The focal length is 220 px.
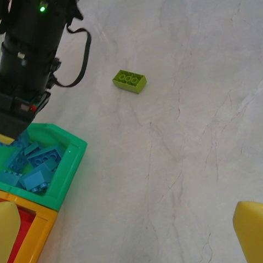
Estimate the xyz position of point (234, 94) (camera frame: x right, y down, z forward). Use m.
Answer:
(0.169, -0.061, 0.356)

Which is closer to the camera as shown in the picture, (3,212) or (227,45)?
(3,212)

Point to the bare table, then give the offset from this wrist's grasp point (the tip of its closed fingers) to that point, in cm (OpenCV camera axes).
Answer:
(198,154), offset (10.3, -0.2, 23.2)

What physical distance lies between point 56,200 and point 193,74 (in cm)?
32.6

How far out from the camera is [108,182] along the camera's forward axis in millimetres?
352

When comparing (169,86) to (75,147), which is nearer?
(75,147)

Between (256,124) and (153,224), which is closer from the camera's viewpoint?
(153,224)

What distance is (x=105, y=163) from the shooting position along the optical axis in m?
0.37

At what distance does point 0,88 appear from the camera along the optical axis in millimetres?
234

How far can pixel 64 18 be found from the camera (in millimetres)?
227

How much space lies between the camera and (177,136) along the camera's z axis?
1.156ft

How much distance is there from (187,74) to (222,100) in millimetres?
89

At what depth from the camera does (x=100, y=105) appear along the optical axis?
1.473 feet

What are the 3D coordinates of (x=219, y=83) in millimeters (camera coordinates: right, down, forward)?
(152, -83, 377)

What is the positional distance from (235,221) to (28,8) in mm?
241

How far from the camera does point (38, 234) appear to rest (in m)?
0.30

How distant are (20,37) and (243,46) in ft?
1.23

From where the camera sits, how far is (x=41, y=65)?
0.24 meters
